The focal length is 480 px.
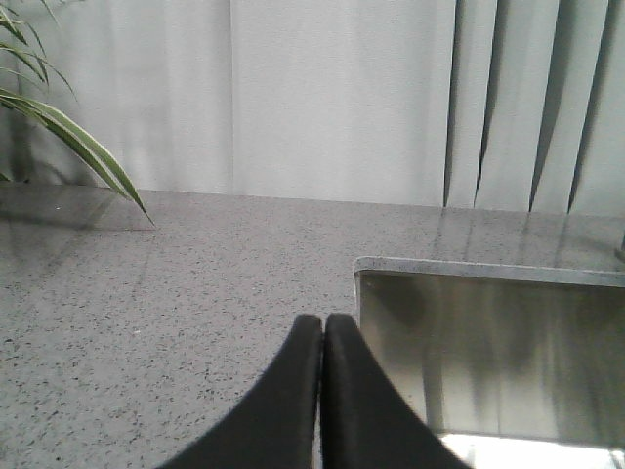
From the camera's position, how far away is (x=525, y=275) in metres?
0.48

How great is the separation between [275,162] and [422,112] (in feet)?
0.64

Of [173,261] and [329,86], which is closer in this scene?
[173,261]

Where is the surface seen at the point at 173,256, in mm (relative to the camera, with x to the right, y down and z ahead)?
(-121, 40, 463)

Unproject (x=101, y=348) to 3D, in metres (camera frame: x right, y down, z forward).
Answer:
(-0.132, 0.089, 0.324)

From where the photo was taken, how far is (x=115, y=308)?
37.3cm

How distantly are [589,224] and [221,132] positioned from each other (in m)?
0.48

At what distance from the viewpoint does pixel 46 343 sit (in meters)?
0.33

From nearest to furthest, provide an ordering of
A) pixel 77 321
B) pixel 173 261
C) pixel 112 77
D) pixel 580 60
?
pixel 77 321
pixel 173 261
pixel 580 60
pixel 112 77

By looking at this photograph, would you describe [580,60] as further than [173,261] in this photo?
Yes

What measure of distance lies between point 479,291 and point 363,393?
409mm

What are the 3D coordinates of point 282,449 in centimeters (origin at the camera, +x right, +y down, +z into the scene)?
(-0.2, 3.2, 6.6)

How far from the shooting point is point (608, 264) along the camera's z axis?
49.9cm

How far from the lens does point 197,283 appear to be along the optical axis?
0.41m

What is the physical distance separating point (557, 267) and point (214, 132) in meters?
0.42

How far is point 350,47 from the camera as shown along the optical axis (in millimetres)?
584

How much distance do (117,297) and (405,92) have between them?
0.41 metres

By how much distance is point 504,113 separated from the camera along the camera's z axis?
1.912 ft

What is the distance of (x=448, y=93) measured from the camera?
590mm

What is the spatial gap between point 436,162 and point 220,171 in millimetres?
283

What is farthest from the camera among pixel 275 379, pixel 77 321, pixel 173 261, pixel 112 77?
pixel 112 77

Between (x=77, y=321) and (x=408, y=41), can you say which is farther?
(x=408, y=41)

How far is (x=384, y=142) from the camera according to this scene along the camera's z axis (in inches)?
24.34
